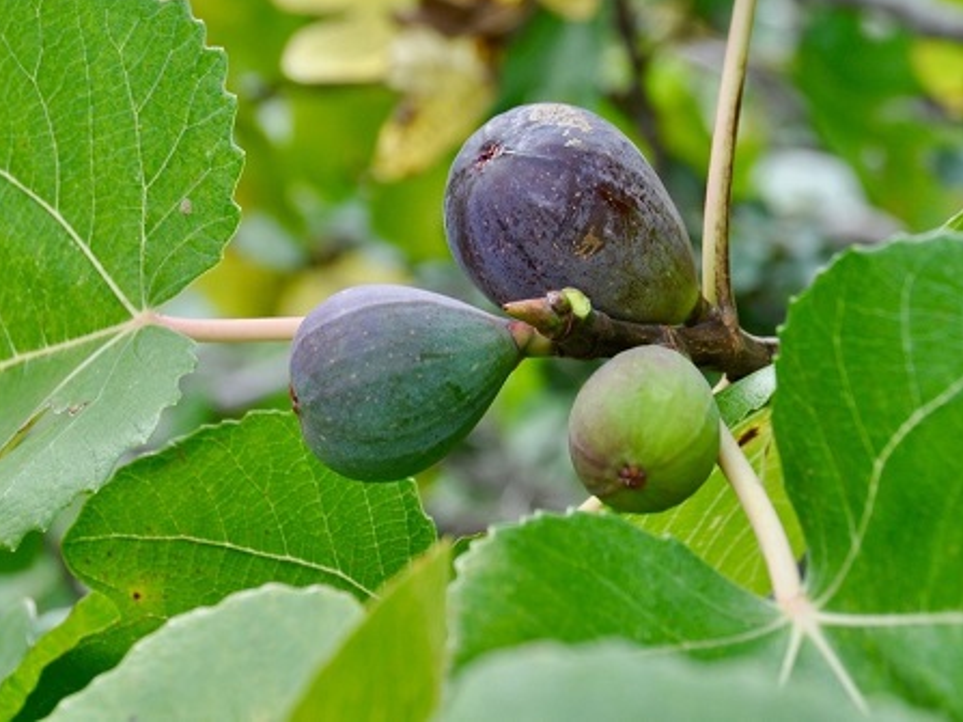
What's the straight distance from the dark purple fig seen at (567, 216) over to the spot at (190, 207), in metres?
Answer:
About 0.091 metres apart.
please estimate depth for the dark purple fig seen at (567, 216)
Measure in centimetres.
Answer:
Somewhere near 45.0 centimetres.
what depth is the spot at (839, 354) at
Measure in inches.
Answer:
That's 15.6 inches.
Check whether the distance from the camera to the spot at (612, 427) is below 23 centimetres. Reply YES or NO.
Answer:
NO.
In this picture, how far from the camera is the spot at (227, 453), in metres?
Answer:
Roughly 0.482 metres from the viewpoint.
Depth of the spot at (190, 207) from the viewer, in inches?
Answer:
Roughly 19.6 inches.
